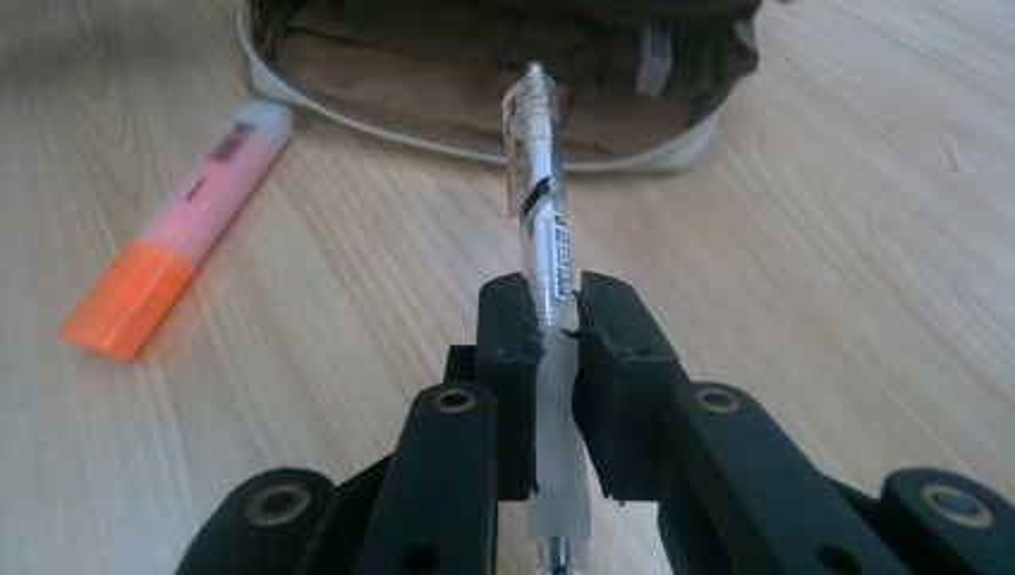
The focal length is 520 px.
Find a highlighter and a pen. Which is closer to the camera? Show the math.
Highlighter: at (173, 233), depth ≈ 18.8 cm
Pen: at (542, 202), depth ≈ 11.1 cm
Compare the depths: 11.1 < 18.8
Closer to the camera: pen
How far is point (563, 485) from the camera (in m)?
0.083
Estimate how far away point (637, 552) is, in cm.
14.3
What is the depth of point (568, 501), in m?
0.082
